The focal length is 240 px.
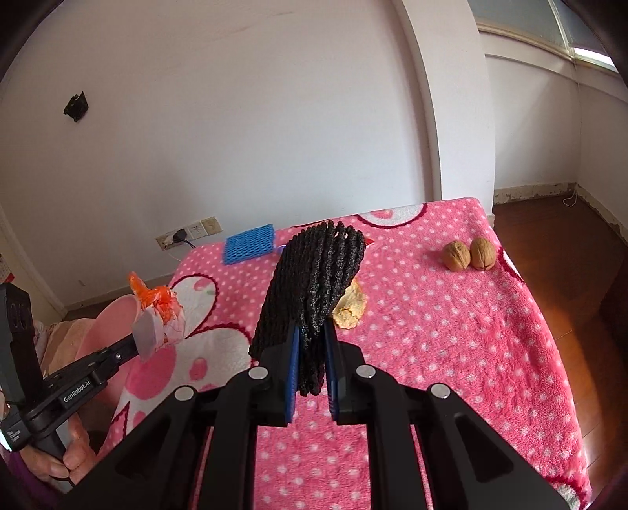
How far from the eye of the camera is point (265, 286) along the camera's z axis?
315 millimetres

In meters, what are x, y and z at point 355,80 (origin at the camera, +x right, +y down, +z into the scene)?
(0.154, -0.662, 0.665)

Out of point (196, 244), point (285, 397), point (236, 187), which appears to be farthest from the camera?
point (196, 244)

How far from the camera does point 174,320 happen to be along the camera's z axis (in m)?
0.177

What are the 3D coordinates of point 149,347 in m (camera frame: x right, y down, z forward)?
(-0.131, 0.065, 0.154)

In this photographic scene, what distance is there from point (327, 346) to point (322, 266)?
0.042 metres

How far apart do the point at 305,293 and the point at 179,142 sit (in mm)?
1040

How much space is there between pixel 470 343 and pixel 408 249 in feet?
0.479

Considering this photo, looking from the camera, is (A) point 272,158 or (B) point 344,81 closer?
(B) point 344,81

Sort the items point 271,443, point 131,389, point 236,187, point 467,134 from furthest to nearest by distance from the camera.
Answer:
point 236,187 > point 467,134 > point 131,389 > point 271,443

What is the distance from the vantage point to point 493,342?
0.539 feet

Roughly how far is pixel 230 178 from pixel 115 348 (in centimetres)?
92.3

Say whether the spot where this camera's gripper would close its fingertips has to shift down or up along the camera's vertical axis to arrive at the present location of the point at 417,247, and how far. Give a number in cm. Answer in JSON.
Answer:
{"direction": "up", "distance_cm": 6.1}

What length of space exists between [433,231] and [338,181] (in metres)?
0.718

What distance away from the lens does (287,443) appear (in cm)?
16.0

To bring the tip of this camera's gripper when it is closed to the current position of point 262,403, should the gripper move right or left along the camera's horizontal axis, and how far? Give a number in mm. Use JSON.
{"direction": "left", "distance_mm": 17}

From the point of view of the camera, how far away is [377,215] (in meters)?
0.339

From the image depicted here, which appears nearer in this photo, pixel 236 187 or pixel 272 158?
pixel 272 158

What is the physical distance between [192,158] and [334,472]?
3.579 ft

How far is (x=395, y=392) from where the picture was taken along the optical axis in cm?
6.3

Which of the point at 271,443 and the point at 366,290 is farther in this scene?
the point at 366,290

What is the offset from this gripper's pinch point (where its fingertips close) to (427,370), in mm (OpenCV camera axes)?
(96, 52, 46)

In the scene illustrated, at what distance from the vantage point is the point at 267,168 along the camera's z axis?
35.81 inches

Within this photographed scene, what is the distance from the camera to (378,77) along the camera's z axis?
64.6 cm

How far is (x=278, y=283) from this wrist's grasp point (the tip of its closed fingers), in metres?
0.035

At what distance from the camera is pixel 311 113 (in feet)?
2.496

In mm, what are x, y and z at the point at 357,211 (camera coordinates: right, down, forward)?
(196, -239, 1028)
